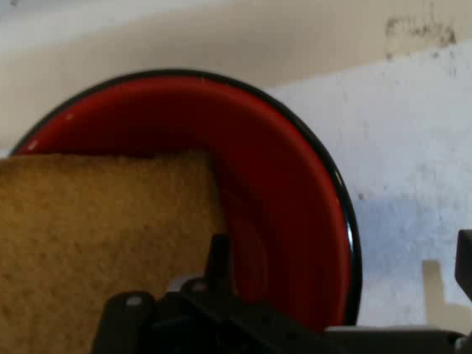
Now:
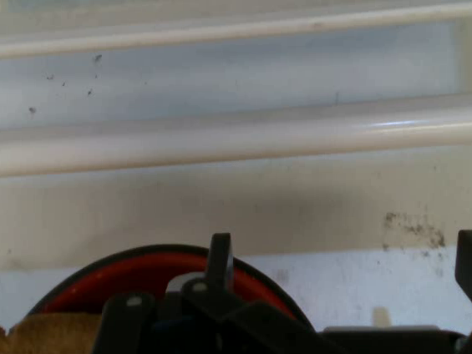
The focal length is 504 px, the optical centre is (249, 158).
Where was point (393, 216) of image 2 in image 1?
[396, 21]
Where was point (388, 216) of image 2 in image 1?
[389, 22]
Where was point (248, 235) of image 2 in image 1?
[236, 71]
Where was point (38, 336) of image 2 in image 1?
[8, 179]
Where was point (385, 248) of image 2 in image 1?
[389, 58]
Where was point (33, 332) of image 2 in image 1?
[3, 176]
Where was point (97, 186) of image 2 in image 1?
[66, 48]
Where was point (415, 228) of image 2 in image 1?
[421, 29]
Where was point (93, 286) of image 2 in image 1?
[64, 129]
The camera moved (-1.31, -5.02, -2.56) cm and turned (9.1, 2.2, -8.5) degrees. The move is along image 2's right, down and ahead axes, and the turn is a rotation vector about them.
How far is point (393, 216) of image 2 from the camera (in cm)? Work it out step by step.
Same point in image 1: (396, 21)
Lens distortion: small
Without the rotation = (396, 21) rotated by (-9.1, -2.2, 8.5) degrees = (384, 126)
Parallax in y = 126 - 216 = -90 px
Pixels from centre = 126 - 158 = -32 px
Depth = (focal length * move down - pixels from centre * move ahead) / parallax = (504 * (-5.02) - (-32) * (-2.56)) / (-90) = (-2530.08 - 81.92) / (-90) = -2612 / (-90) = 29.0 cm
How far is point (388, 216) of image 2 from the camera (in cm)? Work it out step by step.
Same point in image 1: (389, 22)
Lens distortion: small
Without the rotation = (389, 22) rotated by (-9.1, -2.2, 8.5) degrees = (377, 125)
Parallax in y = 125 - 216 = -91 px
Pixels from centre = 125 - 158 = -33 px
Depth = (focal length * move down - pixels from centre * move ahead) / parallax = (504 * (-5.02) - (-33) * (-2.56)) / (-91) = (-2530.08 - 84.48) / (-91) = -2614.56 / (-91) = 28.7 cm
